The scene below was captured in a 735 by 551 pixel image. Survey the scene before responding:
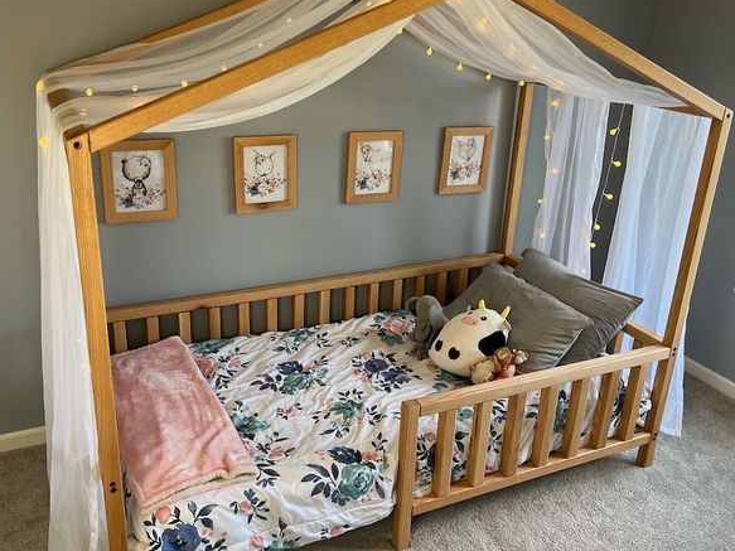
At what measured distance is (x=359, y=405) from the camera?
269cm

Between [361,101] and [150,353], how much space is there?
1420mm

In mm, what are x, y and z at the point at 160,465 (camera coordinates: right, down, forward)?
(-659, 606, 2209)

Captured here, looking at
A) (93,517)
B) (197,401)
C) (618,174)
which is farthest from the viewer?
(618,174)

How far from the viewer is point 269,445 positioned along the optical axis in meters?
2.46

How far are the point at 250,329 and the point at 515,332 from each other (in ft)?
3.97

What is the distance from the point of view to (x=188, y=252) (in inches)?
117

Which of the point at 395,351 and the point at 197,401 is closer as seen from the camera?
the point at 197,401

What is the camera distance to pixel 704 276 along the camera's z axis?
3.59 meters

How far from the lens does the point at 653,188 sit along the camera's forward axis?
295 cm

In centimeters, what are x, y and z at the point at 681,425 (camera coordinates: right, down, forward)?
(146, 70, 320)

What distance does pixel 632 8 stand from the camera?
349cm

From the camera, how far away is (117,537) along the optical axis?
2078mm

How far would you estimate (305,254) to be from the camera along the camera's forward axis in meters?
3.21

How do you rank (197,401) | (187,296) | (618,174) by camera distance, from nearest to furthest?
(197,401), (187,296), (618,174)

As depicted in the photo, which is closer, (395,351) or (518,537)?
(518,537)

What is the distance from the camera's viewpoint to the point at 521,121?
132 inches

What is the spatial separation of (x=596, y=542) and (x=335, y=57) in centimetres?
202

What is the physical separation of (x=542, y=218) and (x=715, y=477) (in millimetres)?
1383

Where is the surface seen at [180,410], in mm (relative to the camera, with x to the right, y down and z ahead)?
(-676, 488, 2504)

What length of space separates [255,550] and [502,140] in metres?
2.24

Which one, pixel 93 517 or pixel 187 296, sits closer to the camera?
pixel 93 517

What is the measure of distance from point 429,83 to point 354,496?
1.86 meters
